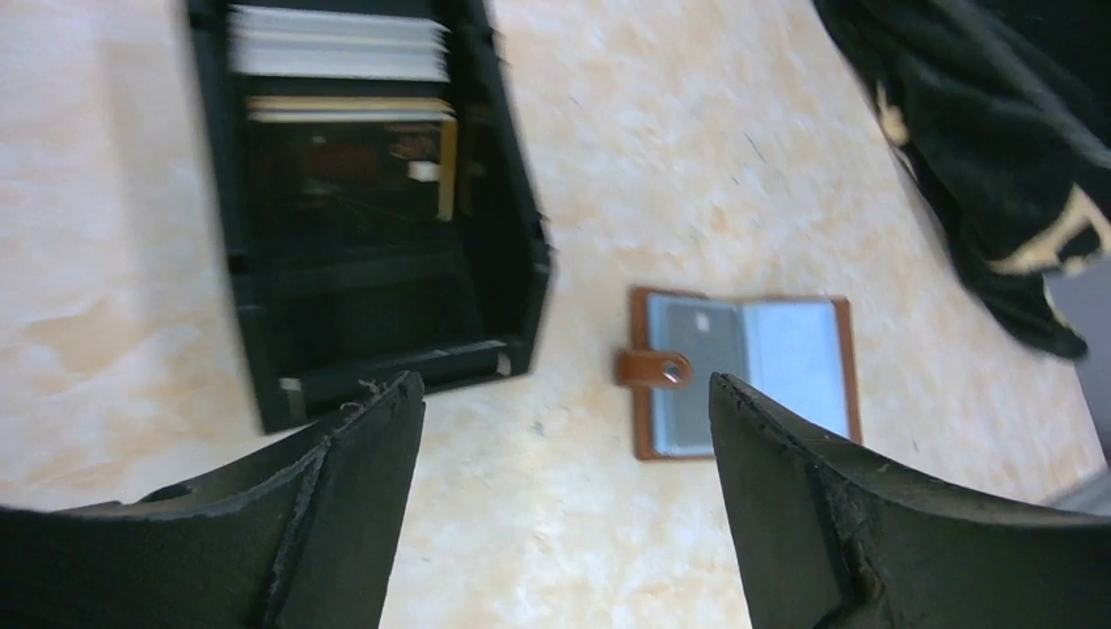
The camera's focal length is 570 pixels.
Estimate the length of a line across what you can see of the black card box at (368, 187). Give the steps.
True size ≈ 11.5 cm
Opposite edges: (222, 217), (521, 157)
Apparent size = √((521 − 222)² + (217 − 157)²) = 305 px
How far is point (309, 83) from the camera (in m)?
0.234
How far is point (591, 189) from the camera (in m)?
0.352
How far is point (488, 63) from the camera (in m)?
0.247
